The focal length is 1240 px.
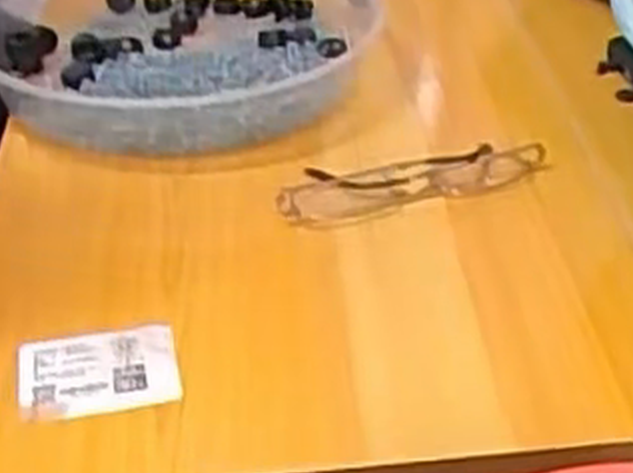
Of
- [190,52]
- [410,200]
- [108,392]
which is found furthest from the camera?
[190,52]

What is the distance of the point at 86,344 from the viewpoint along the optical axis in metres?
0.502

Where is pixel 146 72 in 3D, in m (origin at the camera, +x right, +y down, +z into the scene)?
(-0.091, -0.088, 0.670)

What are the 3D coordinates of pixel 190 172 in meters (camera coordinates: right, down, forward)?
(-0.062, -0.032, 0.618)

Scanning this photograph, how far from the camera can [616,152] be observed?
670 millimetres

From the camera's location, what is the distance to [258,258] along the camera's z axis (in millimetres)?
610

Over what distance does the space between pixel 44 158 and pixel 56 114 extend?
0.029 meters

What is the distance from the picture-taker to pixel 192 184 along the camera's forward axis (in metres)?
0.610

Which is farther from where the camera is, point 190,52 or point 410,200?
point 190,52

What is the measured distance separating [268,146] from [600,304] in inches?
7.29

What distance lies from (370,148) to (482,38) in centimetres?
45.9

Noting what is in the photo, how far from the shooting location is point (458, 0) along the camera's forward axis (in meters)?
1.015

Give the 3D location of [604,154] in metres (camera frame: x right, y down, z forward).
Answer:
(0.160, -0.045, 0.679)

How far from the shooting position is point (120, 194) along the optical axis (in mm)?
627

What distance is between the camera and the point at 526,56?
1.054 meters

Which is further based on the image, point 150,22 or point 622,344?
point 150,22

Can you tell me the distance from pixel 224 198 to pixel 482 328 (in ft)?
0.473

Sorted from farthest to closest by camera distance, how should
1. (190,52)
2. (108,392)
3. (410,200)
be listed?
(190,52) → (410,200) → (108,392)

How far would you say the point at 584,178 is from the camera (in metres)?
0.669

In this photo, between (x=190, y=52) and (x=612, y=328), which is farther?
(x=190, y=52)

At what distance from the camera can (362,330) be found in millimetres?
617

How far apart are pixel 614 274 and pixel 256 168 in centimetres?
18.7

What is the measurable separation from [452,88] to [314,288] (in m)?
0.563
